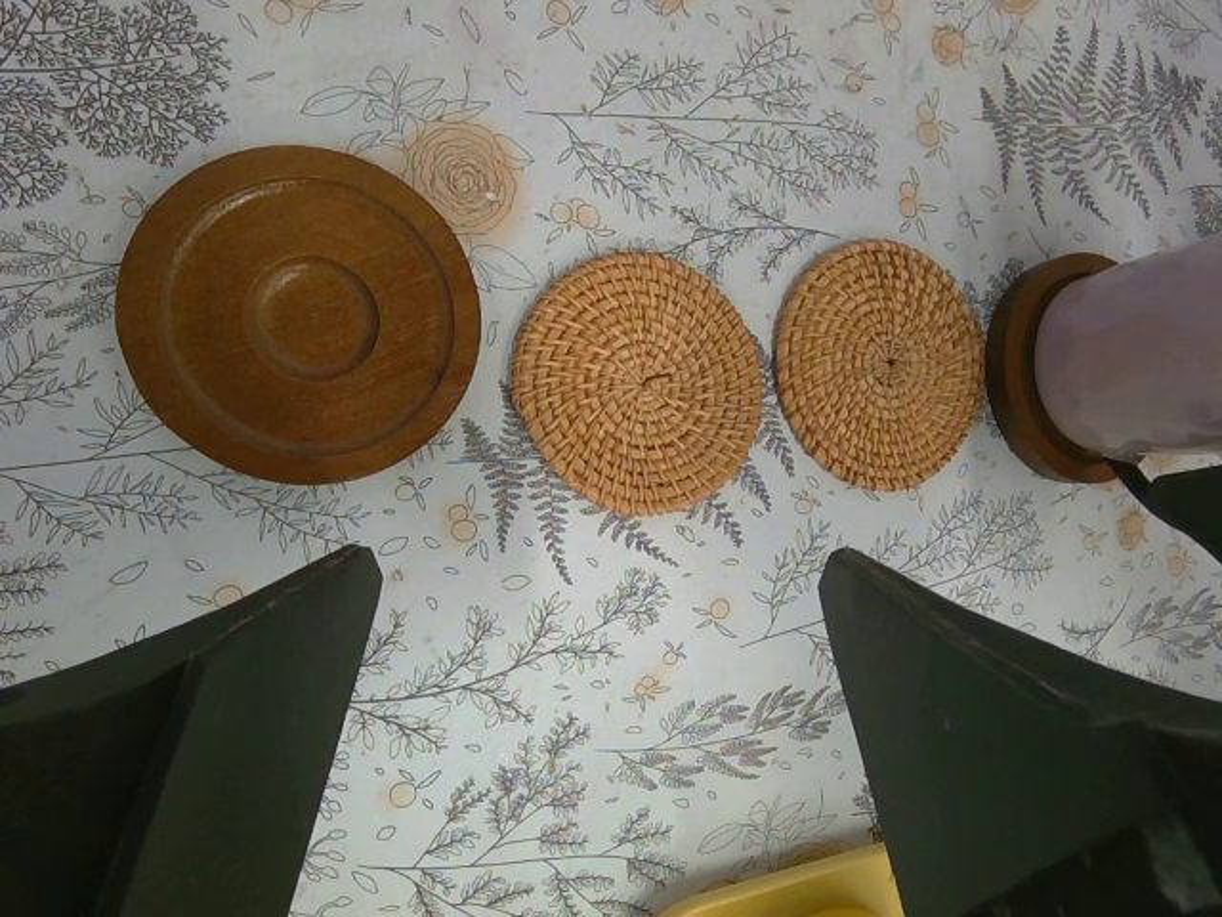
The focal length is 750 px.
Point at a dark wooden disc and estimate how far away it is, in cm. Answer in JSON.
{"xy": [298, 300], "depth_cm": 24.0}
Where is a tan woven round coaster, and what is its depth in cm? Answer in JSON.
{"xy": [638, 383], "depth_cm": 27.8}
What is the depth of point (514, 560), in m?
0.269
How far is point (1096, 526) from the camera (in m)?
0.364
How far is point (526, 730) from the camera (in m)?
0.270
